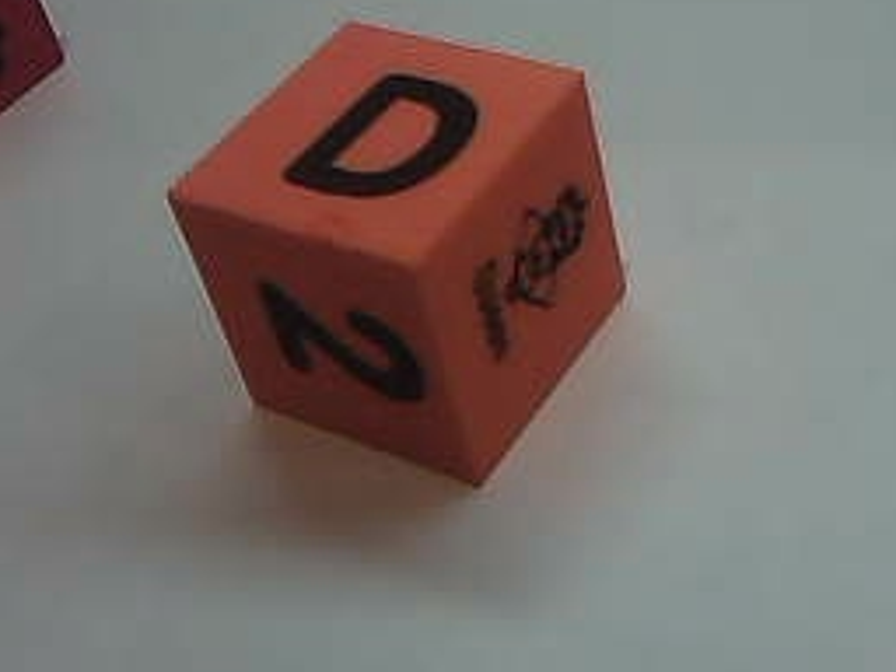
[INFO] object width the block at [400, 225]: 3 in
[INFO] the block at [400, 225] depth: 9 in
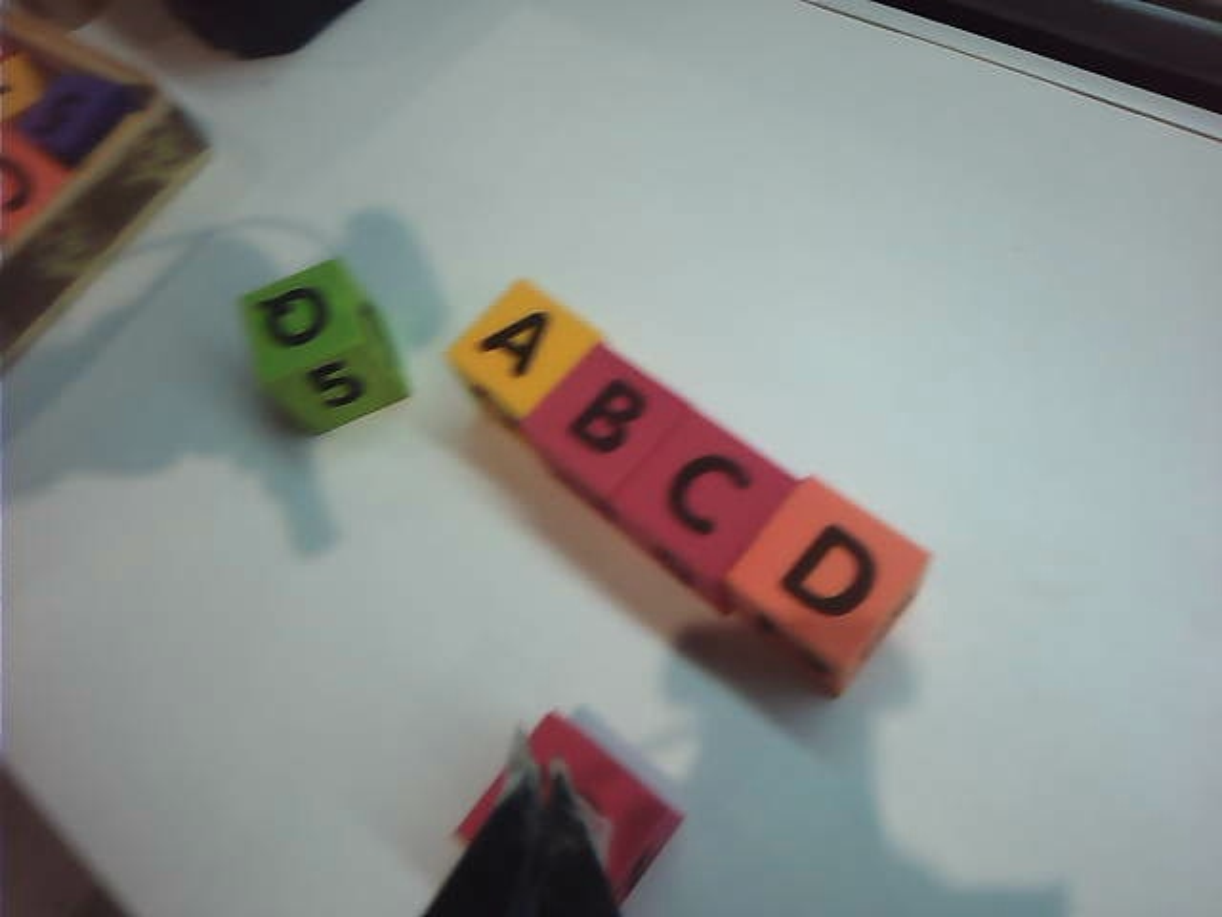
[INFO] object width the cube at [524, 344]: 2 in
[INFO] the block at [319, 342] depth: 15 in
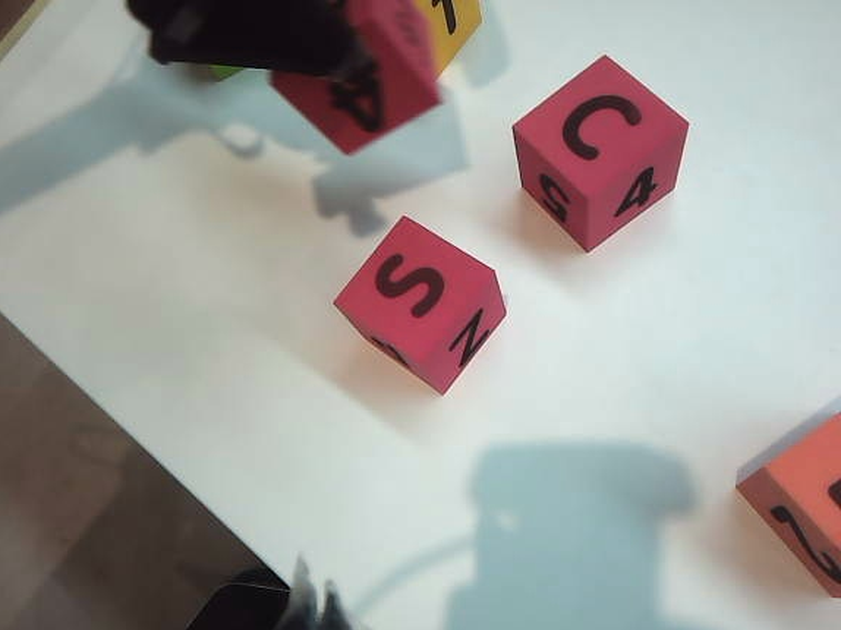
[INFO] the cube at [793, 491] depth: 9 in
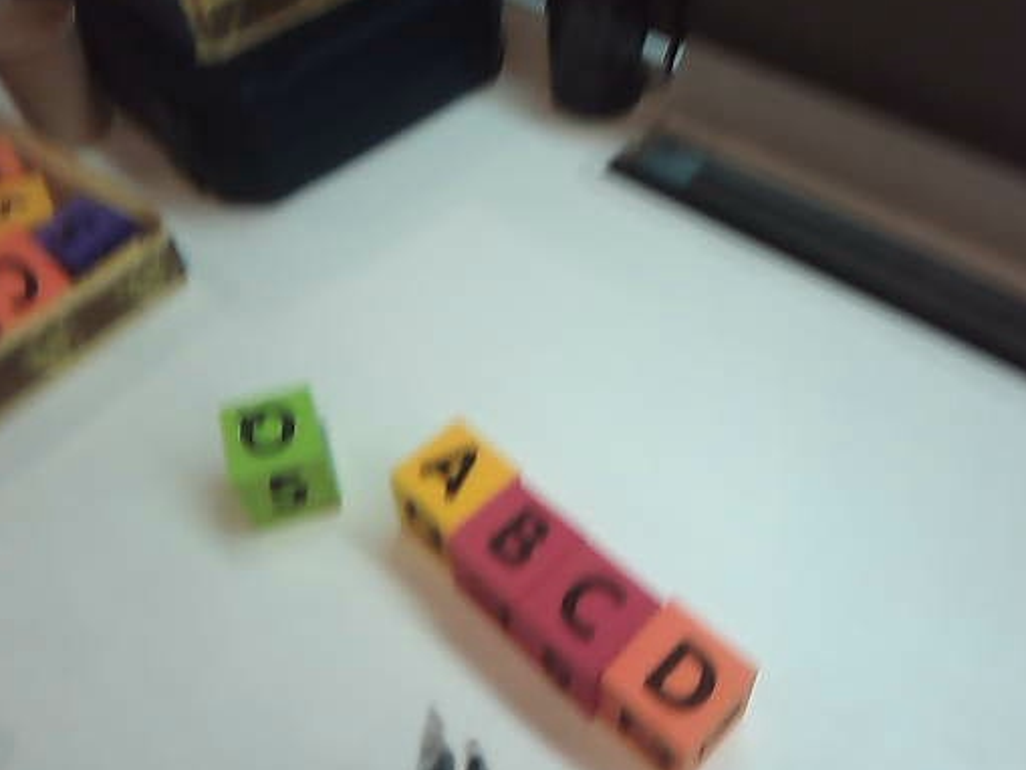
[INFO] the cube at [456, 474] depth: 19 in
